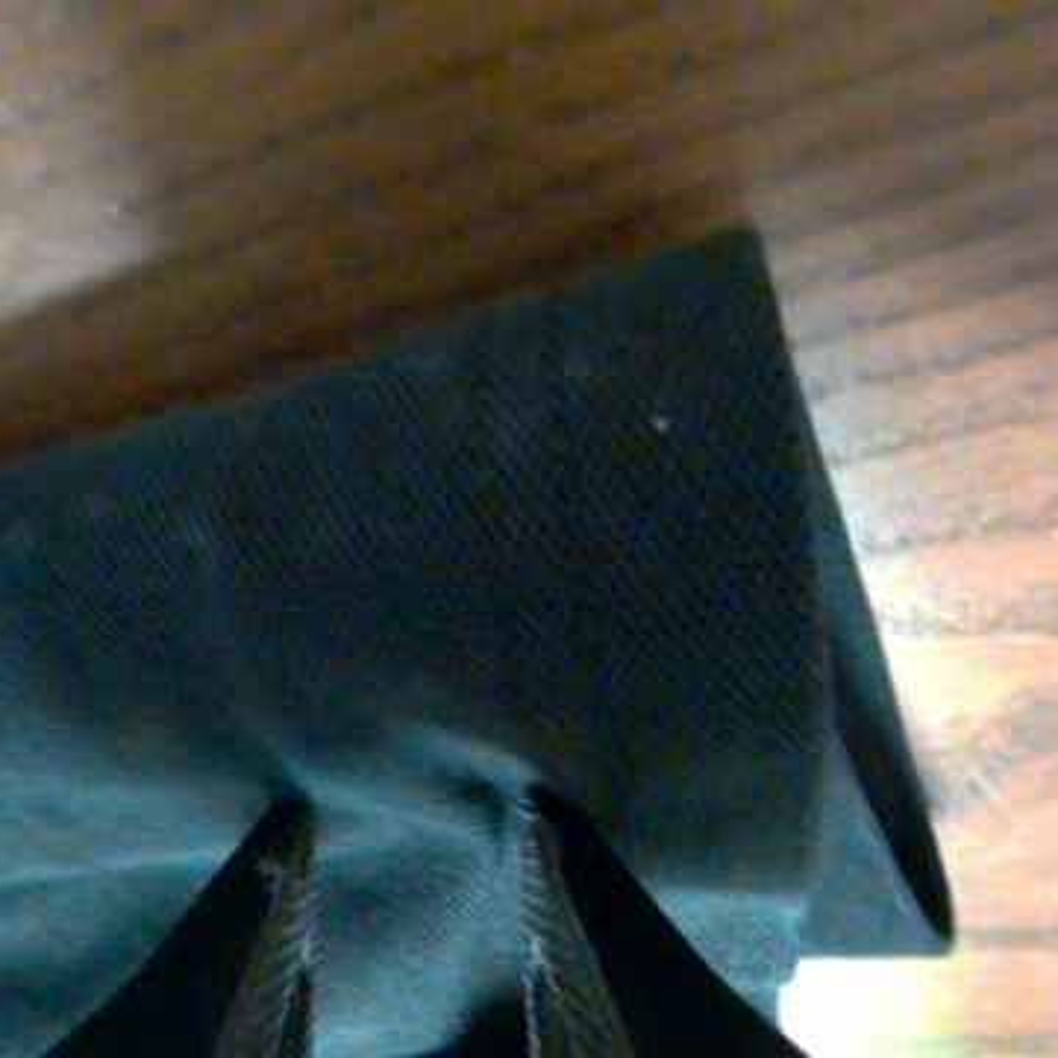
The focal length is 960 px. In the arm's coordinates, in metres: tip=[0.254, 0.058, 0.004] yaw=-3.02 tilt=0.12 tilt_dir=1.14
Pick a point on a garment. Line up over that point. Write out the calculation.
Garment: at (412, 589)
Going straight down, the gripper lands at: (417, 823)
Offset right in the image: about 0.000 m
Offset up in the image: about 0.029 m
Image right, in the arm's axes = (cos(yaw), sin(yaw)) = (cos(-3.02), sin(-3.02)) = (-0.993, -0.121)
Image up, in the arm's axes = (-sin(yaw), cos(yaw)) = (0.121, -0.993)
Move = offset right * image right + offset up * image up = 0.000 * (-0.993, -0.121) + 0.029 * (0.121, -0.993) = (0.004, -0.029) m
Goal = tip + move = (0.254, 0.058) + (0.004, -0.029) = (0.258, 0.029) m
Distance to move = sqrt(0.004^2 + (-0.029)^2) = 0.029 m
Lined up to begin with (within 0.02 m)? 0.029 >= 0.02, so no
